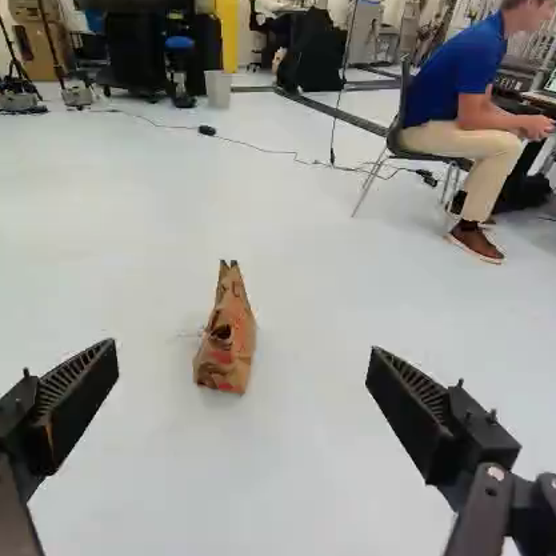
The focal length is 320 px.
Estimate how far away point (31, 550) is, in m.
0.079
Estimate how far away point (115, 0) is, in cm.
360.9
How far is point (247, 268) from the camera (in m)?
1.623
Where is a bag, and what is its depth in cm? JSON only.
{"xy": [224, 358], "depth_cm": 98.7}
